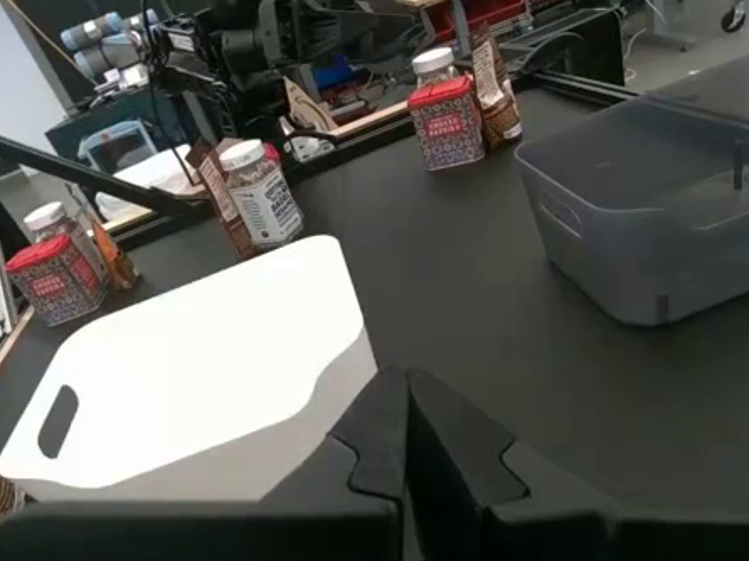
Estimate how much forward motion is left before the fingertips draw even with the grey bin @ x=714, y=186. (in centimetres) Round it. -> The grey bin @ x=714, y=186 lies ahead of the gripper tips, along the gripper axis, by 31 cm.
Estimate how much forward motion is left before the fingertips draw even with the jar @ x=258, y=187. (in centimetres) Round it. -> The jar @ x=258, y=187 lies ahead of the gripper tips, along the gripper axis, by 43 cm.
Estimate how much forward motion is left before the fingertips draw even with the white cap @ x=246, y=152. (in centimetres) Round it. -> The white cap @ x=246, y=152 lies ahead of the gripper tips, along the gripper axis, by 43 cm.
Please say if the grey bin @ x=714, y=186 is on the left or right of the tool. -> With respect to the fingers, the grey bin @ x=714, y=186 is located on the right.
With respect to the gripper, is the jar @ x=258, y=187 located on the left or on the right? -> Relative to the gripper, the jar @ x=258, y=187 is on the left.
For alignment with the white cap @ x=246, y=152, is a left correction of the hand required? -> Yes
